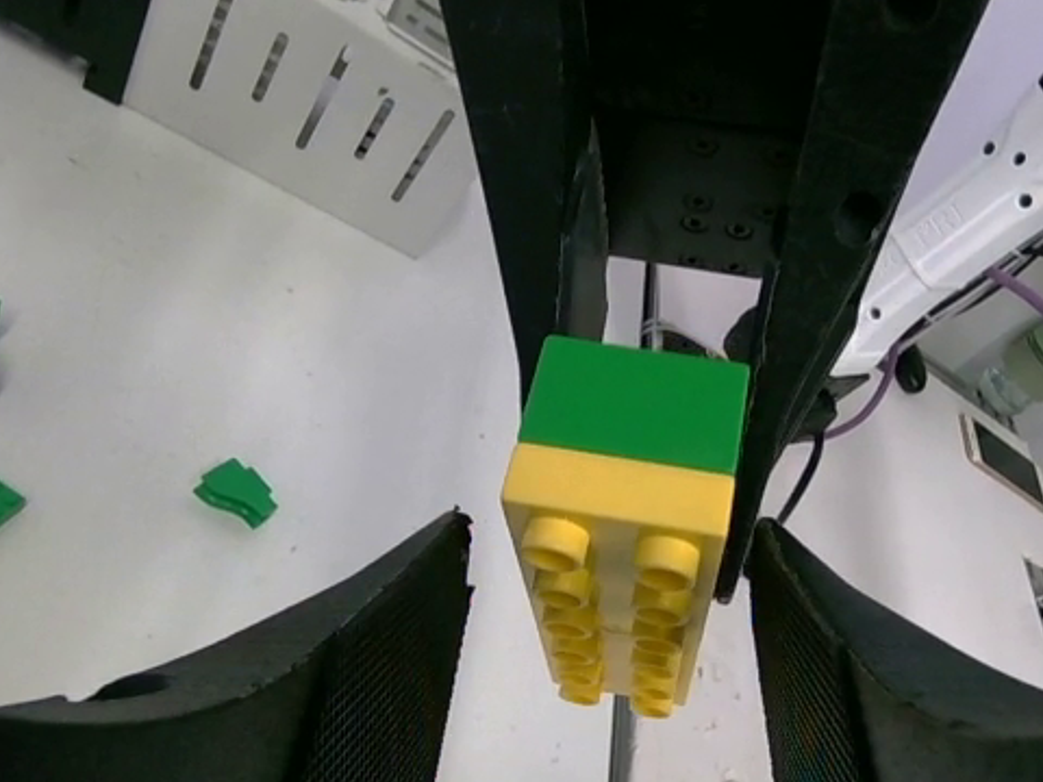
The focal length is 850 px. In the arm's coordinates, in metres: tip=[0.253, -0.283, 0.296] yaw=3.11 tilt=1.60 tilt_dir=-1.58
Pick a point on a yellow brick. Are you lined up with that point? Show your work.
Yellow brick: at (609, 576)
Going straight down, the gripper lands at: (606, 529)
Offset right in the picture ≈ -0.005 m
Offset up in the picture ≈ -0.017 m
Picture right, in the arm's axes = (cos(yaw), sin(yaw)) = (cos(3.11), sin(3.11)) = (-1.000, 0.032)
Picture up, in the arm's axes = (-sin(yaw), cos(yaw)) = (-0.032, -1.000)
Move = offset right × picture right + offset up × picture up = -0.005 × (-1.000, 0.032) + (-0.017) × (-0.032, -1.000) = (0.006, 0.017) m
Target = tip + move = (0.253, -0.283) + (0.006, 0.017) = (0.259, -0.266) m
Length of the move = √(0.006² + 0.017²) = 0.018 m
Lined up (within 0.02 m)? 0.018 < 0.02, so yes
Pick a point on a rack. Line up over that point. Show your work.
Rack: at (318, 74)
Going straight down, the gripper lands at: (606, 529)
Offset right in the picture ≈ -0.091 m
Offset up in the picture ≈ 0.370 m
Picture right, in the arm's axes = (cos(yaw), sin(yaw)) = (cos(3.11), sin(3.11)) = (-1.000, 0.032)
Picture up, in the arm's axes = (-sin(yaw), cos(yaw)) = (-0.032, -1.000)
Move = offset right × picture right + offset up × picture up = -0.091 × (-1.000, 0.032) + 0.370 × (-0.032, -1.000) = (0.079, -0.373) m
Target = tip + move = (0.253, -0.283) + (0.079, -0.373) = (0.332, -0.656) m
Length of the move = √(0.079² + (-0.373)²) = 0.381 m
Already lined up (within 0.02 m)? 0.381 ≥ 0.02, so no
